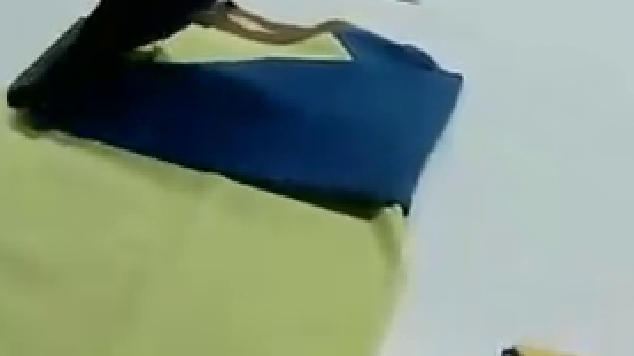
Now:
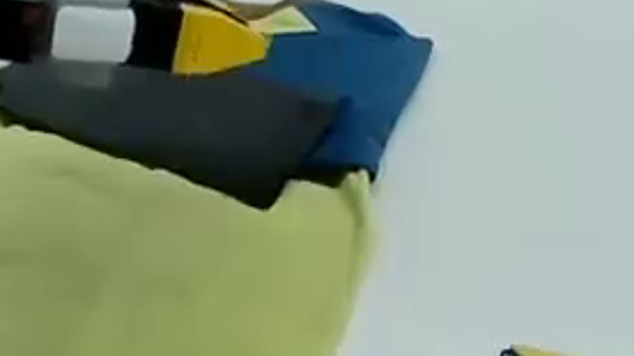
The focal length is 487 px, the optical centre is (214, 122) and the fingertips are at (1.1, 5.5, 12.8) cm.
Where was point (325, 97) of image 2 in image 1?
[360, 127]
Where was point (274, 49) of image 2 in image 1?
[310, 74]
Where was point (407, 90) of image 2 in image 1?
[439, 126]
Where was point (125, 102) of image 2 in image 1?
[157, 116]
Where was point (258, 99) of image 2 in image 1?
[293, 124]
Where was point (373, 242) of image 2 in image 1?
[405, 273]
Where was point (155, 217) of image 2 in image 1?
[188, 231]
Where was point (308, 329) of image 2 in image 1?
[340, 353]
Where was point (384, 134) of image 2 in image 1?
[417, 169]
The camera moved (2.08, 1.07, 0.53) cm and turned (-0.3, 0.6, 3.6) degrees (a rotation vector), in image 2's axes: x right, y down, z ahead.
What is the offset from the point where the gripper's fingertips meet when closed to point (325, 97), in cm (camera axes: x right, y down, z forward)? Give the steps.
Same point in image 1: (360, 127)
Lens distortion: too large to triangulate
Depth ≈ 30.2 cm
Right of the camera = (x − centre x) × depth / focal length = (325 − 214) × 30.2 / 487 = 6.9 cm
Down from the camera = (y − centre y) × depth / focal length = (97 − 122) × 30.2 / 487 = -1.6 cm
From the fingertips = (right, down, depth) − fingertips = (6.9, -1.6, 30.2) − (1.1, 5.5, 12.8) = (5.8, -7.1, 17.4) cm
Is that point where the fingertips would close? no
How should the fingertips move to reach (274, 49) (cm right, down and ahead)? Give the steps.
Same point in image 1: (310, 74)
Lens distortion: small
Corrected for the turn = (310, 74) rotated by (0.3, -0.6, -3.6) degrees = (301, 66)
Shift in x = 301 − 274 = 27 px
Pixels from centre = 301 − 214 = 87 px
Depth = (focal length × move right − pixels from centre × move ahead) / shift = (487 × 2.08 − 87 × 0.53) / 27 = (1012.96 − 46.11) / 27 = 966.85 / 27 = 35.8 cm
Right of the camera = (x − centre x) × depth / focal length = (274 − 214) × 35.8 / 487 = 4.4 cm
Down from the camera = (y − centre y) × depth / focal length = (49 − 122) × 35.8 / 487 = -5.4 cm
From the fingertips = (right, down, depth) − fingertips = (4.4, -5.4, 35.8) − (1.1, 5.5, 12.8) = (3.3, -10.9, 23.0) cm
Is that point where the fingertips would close? no
